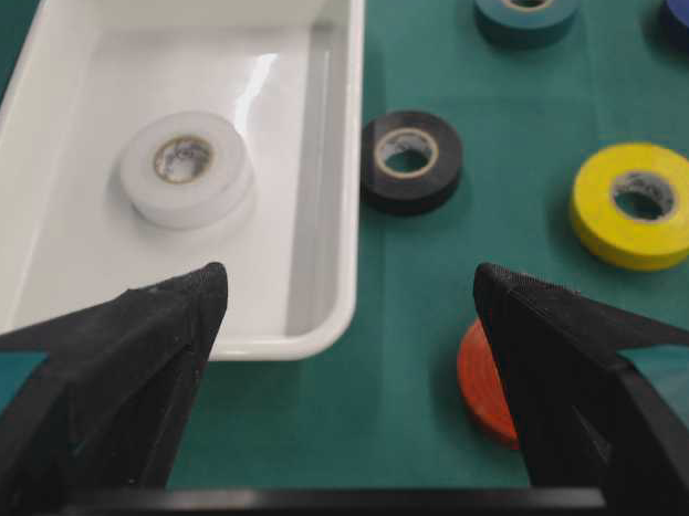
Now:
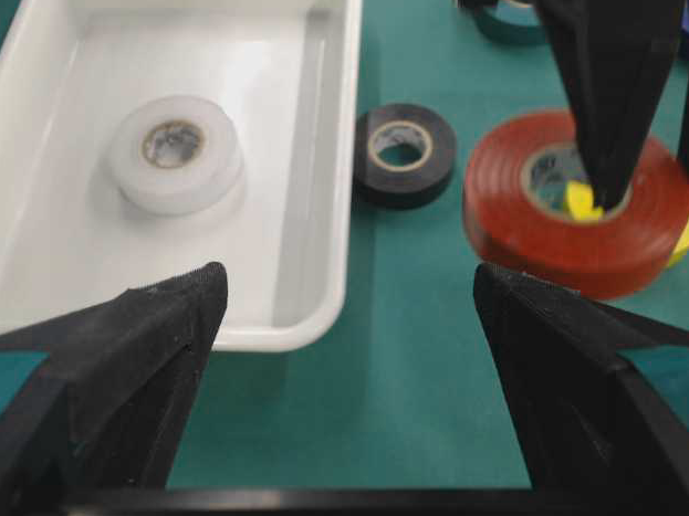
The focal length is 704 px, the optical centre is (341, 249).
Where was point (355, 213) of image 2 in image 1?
[364, 222]
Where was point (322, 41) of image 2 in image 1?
[326, 52]
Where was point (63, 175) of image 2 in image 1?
[78, 192]
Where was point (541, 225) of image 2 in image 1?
moved
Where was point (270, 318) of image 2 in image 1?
[283, 327]
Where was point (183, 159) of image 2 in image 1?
[192, 174]
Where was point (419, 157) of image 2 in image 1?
[426, 163]
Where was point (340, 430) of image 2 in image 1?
[354, 435]
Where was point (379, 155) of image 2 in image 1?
[386, 162]
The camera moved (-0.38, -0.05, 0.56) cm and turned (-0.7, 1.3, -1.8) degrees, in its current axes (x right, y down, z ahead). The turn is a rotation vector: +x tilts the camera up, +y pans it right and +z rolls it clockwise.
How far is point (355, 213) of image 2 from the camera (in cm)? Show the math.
Match in image 1: (364, 222)
Lens distortion: small
Corrected for the turn = (364, 222) rotated by (0.7, -1.3, 1.8) degrees = (349, 214)
Disparity in x = 349 - 355 = -6 px, too small to triangulate
Depth ≈ 41.3 cm
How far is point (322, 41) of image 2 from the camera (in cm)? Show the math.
Match in image 1: (326, 52)
Lens distortion: small
Corrected for the turn = (326, 52) rotated by (0.7, -1.3, 1.8) degrees = (316, 42)
Disparity in x = 316 - 322 = -6 px, too small to triangulate
Depth ≈ 48.5 cm
